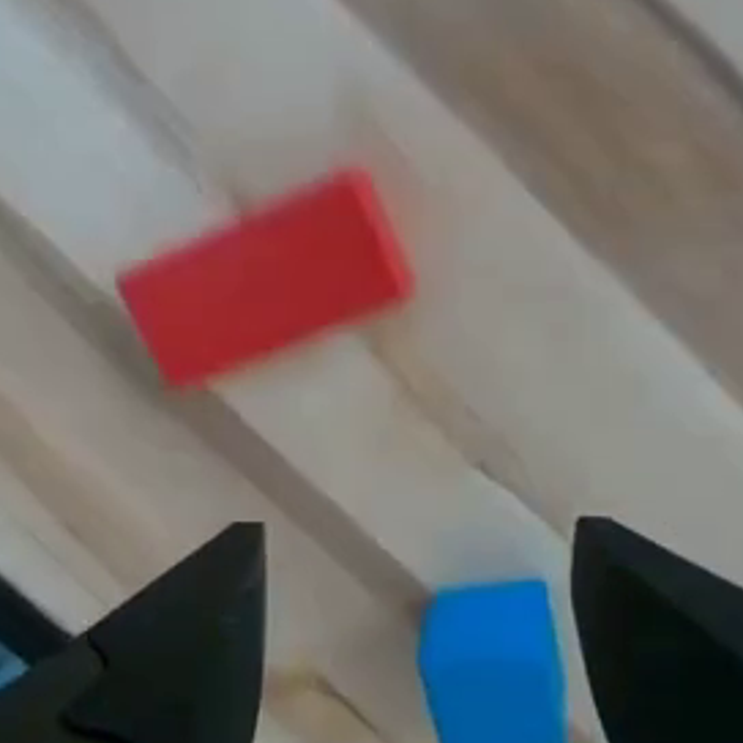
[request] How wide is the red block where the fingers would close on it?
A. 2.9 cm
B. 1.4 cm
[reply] A
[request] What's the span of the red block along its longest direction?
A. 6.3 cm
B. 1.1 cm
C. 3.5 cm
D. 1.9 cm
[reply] A
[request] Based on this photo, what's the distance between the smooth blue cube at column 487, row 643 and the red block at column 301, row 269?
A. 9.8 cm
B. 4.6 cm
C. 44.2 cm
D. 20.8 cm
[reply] A
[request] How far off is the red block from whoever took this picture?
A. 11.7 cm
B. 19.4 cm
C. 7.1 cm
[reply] B
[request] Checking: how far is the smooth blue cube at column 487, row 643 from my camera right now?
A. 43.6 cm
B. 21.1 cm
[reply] B
